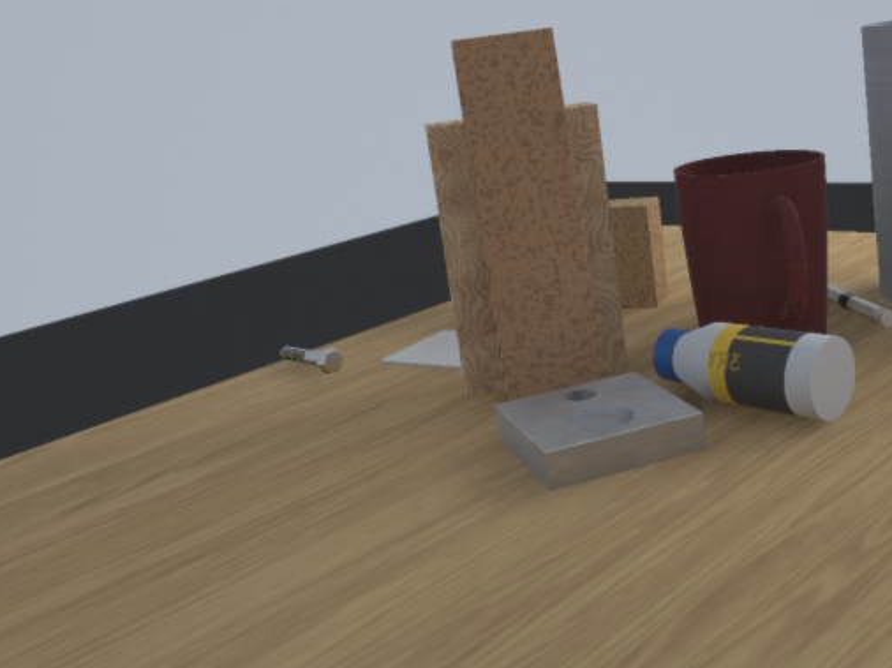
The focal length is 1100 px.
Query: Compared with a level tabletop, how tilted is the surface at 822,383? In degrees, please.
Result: 90°
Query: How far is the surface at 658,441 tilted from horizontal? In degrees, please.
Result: 90°
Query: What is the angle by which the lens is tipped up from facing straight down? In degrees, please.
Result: 75°
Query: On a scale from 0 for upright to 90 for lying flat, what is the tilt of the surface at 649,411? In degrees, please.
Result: 90°
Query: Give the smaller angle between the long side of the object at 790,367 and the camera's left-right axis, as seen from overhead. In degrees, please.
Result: 50°
